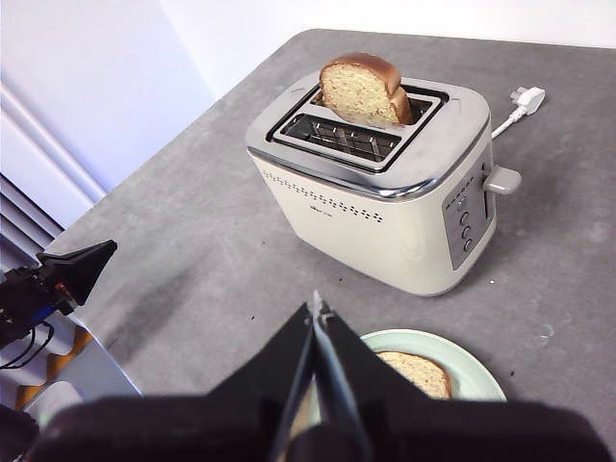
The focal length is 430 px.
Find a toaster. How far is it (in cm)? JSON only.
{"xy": [392, 199], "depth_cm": 36.3}
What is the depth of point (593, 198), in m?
0.501
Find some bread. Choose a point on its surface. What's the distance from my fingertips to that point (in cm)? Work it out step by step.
Where the fingertips would meet: at (315, 313), depth ≈ 13.4 cm
Bread: at (360, 84), depth ≈ 43.3 cm
Ahead = object depth - fingertip depth = 43.3 - 13.4 = 29.9 cm
Right of the fingertips ≈ 4.5 cm
Down from the fingertips ≈ -17.1 cm
Straight-line distance = sqrt(ahead^2 + right^2 + down^2) = sqrt(29.9^2 + 4.5^2 + (-17.1)^2) = 34.7 cm
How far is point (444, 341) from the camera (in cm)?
42.5
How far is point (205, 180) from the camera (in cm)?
77.3
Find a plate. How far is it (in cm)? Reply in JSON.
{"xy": [474, 384], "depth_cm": 41.2}
